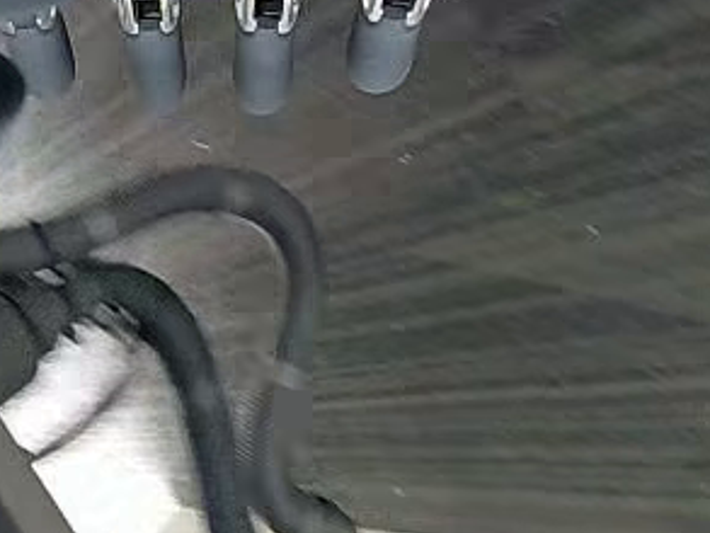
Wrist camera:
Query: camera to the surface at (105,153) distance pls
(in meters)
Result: around 1.000 meters
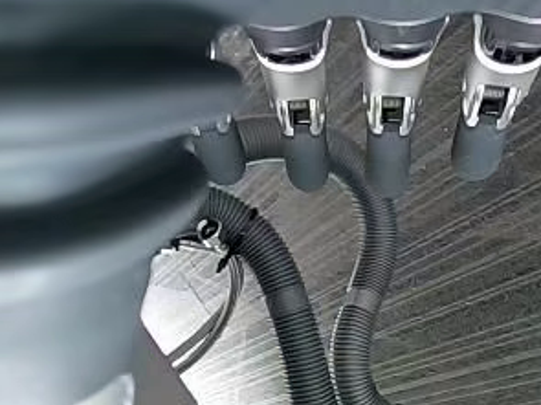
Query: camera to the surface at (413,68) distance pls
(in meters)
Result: around 0.155 meters
